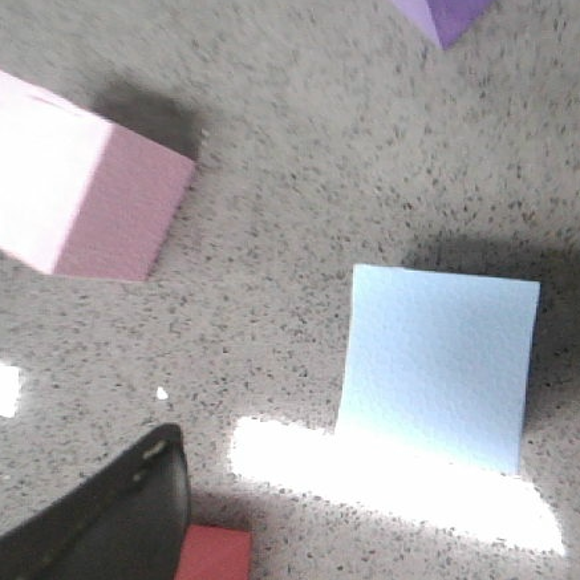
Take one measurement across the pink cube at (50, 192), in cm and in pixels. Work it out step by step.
Physical size ~ 5.9 cm
Edge pixels: (18, 259), (89, 112)
Apparent size = sqrt((89 - 18)**2 + (259 - 112)**2) = 163 px
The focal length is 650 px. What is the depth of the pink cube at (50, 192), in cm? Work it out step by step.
Depth = focal length * physical size / apparent size = 650 * 5.9 / 163 = 23.5 cm
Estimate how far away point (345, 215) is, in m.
0.277
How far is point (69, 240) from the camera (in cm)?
23.8
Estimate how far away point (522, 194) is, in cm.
26.2
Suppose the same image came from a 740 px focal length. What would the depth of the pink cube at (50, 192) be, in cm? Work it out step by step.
Depth = focal length * physical size / apparent size = 740 * 5.9 / 163 = 26.8 cm
